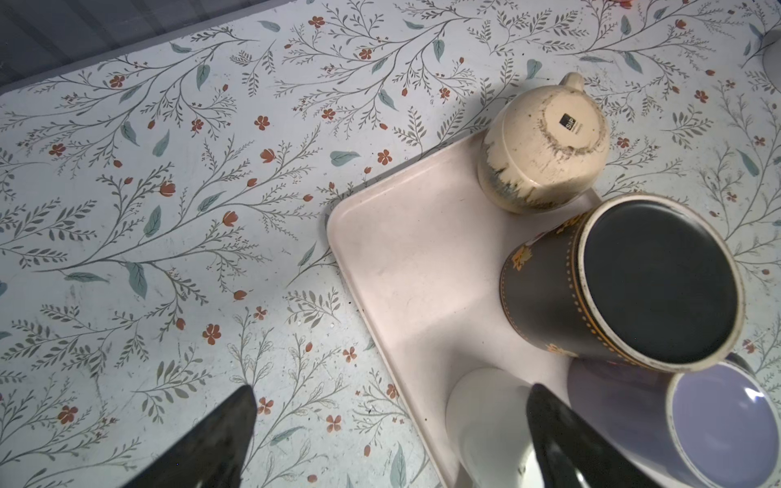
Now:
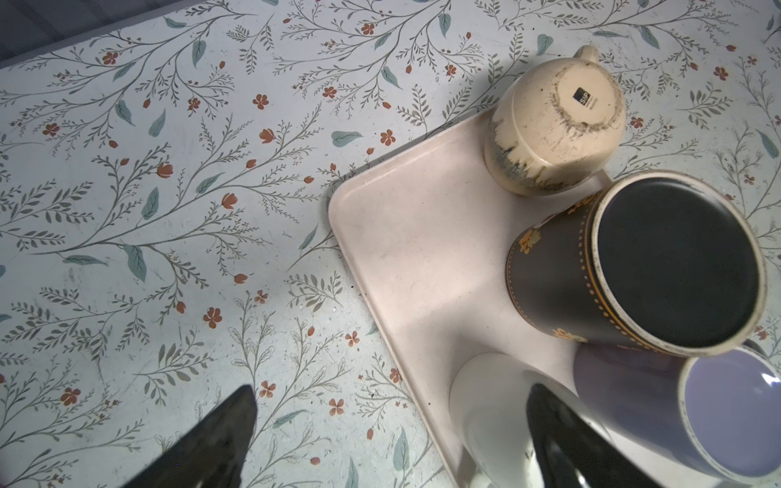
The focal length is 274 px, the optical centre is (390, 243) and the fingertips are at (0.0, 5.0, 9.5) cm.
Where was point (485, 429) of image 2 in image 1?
[481, 444]
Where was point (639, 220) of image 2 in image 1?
[623, 240]
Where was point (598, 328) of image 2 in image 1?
[588, 344]
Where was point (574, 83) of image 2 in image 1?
[560, 109]
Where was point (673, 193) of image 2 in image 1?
[654, 215]
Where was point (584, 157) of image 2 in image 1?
[571, 178]
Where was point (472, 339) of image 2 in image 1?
[467, 354]
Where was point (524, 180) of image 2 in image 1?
[515, 199]
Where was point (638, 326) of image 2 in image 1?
[623, 343]
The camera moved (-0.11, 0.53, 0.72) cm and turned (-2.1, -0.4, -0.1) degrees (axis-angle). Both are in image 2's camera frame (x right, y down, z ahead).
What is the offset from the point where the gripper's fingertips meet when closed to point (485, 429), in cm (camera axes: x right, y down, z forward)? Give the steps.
In image 1: (481, 444)
Lens distortion: small
Corrected for the turn = (481, 444) rotated by (2.1, 0.4, 0.1) degrees = (480, 430)
Disparity in x = 480 - 485 = -5 px, too small to triangulate
Depth ~ 17.4 cm
Right of the camera ~ 6.1 cm
Down from the camera ~ 11.1 cm
From the fingertips = (right, down, depth) - fingertips = (6.1, 11.1, 17.4) - (0.0, 5.0, 9.5) = (6.1, 6.1, 7.9) cm
Would closing now pinch that exact spot? no
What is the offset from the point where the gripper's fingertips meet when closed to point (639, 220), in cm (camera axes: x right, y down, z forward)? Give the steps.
In image 1: (623, 240)
Lens distortion: small
Corrected for the turn = (623, 240) rotated by (2.1, 0.4, 0.1) degrees = (627, 230)
Disparity in x = 627 - 639 = -12 px
Pixels from centre = 627 - 390 = 237 px
Depth = (focal length * move right - pixels from centre * move ahead) / disparity = (274 * (-0.11) - 237 * 0.72) / (-12) = (-30.14 - 170.64) / (-12) = -200.78 / (-12) = 16.7 cm
Right of the camera = (x - centre x) * depth / focal length = (639 - 390) * 16.7 / 274 = 15.2 cm
Down from the camera = (y - centre y) * depth / focal length = (220 - 243) * 16.7 / 274 = -1.4 cm
From the fingertips = (right, down, depth) - fingertips = (15.2, -1.4, 16.7) - (0.0, 5.0, 9.5) = (15.2, -6.4, 7.2) cm
Would closing now pinch that exact spot? no
